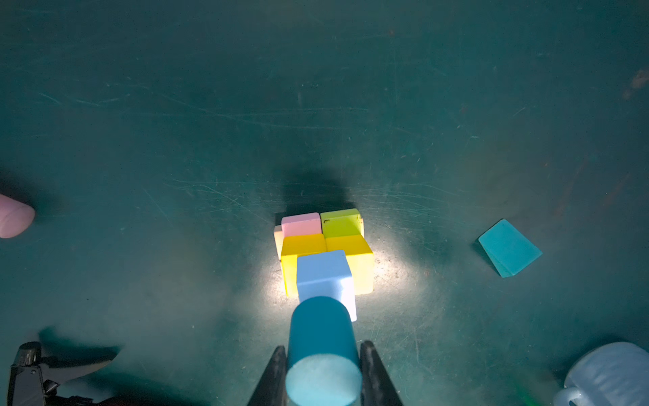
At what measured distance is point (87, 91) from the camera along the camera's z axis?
15.7cm

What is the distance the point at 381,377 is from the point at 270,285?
0.161 meters

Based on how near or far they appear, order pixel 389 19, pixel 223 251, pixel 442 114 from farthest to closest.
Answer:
1. pixel 223 251
2. pixel 442 114
3. pixel 389 19

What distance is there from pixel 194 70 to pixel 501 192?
0.268m

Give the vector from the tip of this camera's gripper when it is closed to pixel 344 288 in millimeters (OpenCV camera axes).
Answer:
(14, -20, 26)

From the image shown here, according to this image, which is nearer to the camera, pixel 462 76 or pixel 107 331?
pixel 462 76

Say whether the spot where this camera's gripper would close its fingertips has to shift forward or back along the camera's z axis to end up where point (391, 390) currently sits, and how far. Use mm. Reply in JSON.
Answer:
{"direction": "back", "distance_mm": 25}

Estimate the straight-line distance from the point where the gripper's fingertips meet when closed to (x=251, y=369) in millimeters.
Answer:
203

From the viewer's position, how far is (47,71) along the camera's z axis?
151 mm

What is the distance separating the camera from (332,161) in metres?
0.186

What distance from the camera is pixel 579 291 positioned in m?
0.255

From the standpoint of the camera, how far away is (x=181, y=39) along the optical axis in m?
0.151

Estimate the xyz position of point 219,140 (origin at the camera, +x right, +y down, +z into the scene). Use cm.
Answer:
(-7.7, -6.1, 17.4)

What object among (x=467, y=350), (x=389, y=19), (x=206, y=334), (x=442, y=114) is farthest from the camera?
(x=467, y=350)

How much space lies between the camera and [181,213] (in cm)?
19.0

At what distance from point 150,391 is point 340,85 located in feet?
1.142

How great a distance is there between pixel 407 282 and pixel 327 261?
0.446 feet

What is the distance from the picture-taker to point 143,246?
19.7 cm

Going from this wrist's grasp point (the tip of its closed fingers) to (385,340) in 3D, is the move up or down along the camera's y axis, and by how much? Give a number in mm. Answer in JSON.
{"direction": "down", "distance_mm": 69}

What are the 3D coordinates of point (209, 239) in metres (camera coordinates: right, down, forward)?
(-0.097, 0.011, 0.200)

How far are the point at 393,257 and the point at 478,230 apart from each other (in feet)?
0.280

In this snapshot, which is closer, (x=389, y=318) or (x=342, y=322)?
(x=342, y=322)

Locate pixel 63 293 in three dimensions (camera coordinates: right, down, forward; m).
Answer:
(-0.232, 0.055, 0.205)

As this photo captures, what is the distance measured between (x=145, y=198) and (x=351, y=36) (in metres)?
0.194

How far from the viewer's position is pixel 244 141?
0.176 metres

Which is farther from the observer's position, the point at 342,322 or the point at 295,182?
the point at 295,182

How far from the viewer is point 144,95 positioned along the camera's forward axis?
16.0cm
